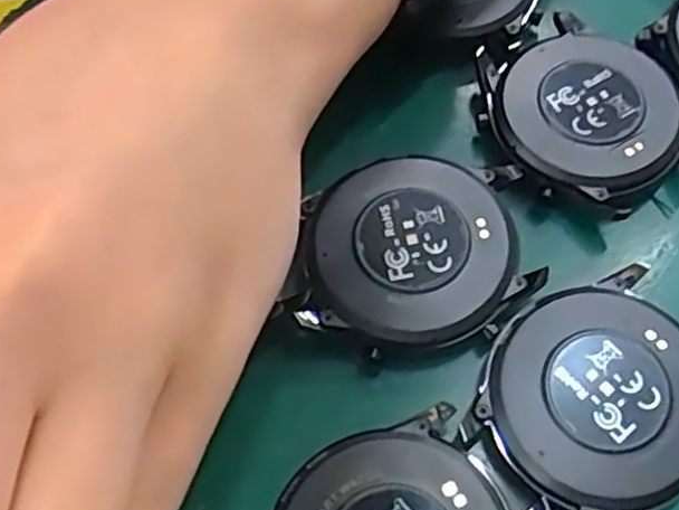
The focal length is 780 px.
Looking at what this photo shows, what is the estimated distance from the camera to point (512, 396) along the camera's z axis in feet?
0.490

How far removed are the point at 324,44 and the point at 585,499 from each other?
0.101 metres

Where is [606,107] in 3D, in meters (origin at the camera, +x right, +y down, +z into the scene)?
(0.062, -0.034, 0.177)

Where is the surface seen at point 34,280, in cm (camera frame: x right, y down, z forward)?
(-4.1, 0.3, 10.9)

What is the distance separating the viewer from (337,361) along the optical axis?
0.535ft

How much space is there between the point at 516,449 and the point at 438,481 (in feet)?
0.054

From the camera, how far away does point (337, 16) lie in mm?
159

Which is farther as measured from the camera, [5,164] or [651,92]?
[651,92]

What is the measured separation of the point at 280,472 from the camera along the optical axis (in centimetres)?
15.7

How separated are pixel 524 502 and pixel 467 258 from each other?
50 millimetres

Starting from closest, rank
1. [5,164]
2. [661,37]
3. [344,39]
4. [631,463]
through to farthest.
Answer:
[5,164] < [631,463] < [344,39] < [661,37]

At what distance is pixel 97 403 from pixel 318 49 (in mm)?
82

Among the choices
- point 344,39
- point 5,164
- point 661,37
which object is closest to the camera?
point 5,164

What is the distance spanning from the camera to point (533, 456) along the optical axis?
0.475 feet

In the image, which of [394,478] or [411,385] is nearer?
[394,478]

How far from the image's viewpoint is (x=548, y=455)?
144 mm

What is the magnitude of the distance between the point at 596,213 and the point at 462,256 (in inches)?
1.40

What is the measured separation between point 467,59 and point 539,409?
8.9cm

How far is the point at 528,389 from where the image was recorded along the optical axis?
5.88 inches

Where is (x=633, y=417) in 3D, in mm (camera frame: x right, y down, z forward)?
(56, 31, 145)

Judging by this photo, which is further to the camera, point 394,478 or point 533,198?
point 533,198

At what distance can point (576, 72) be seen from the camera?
0.602ft

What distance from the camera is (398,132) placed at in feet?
0.631
